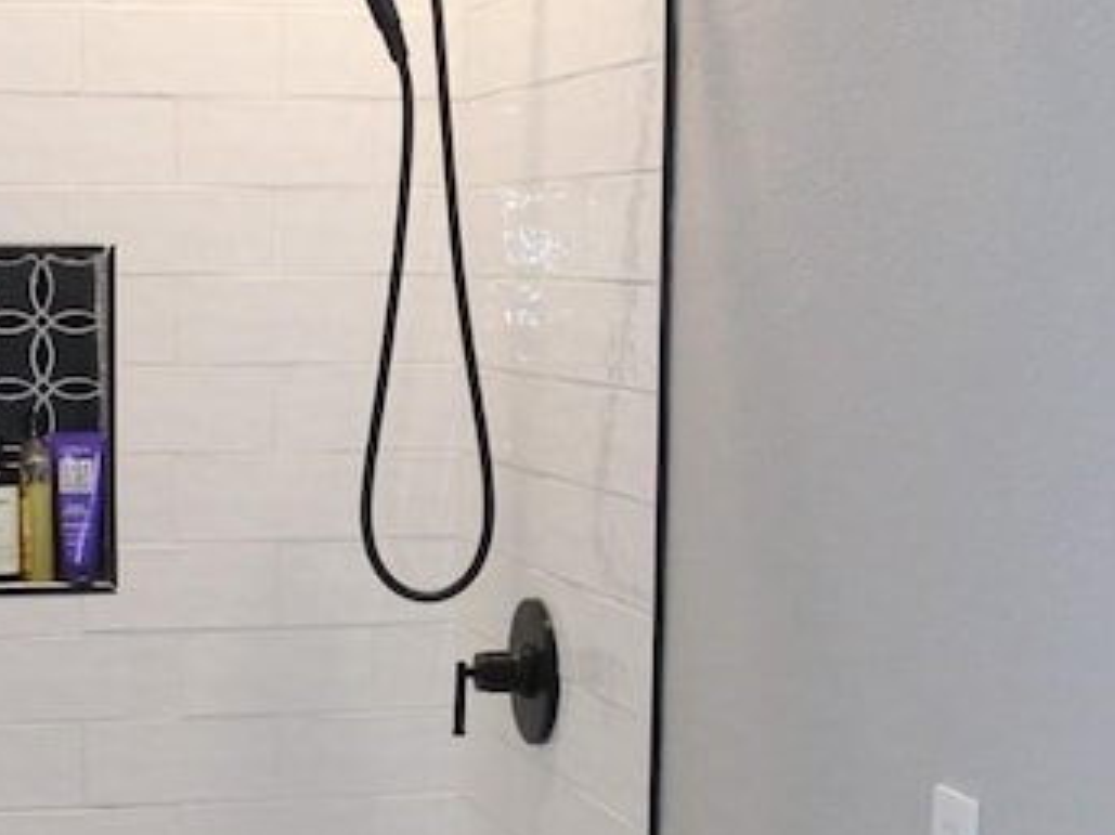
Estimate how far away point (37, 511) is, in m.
3.424
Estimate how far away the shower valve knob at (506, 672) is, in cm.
307.6
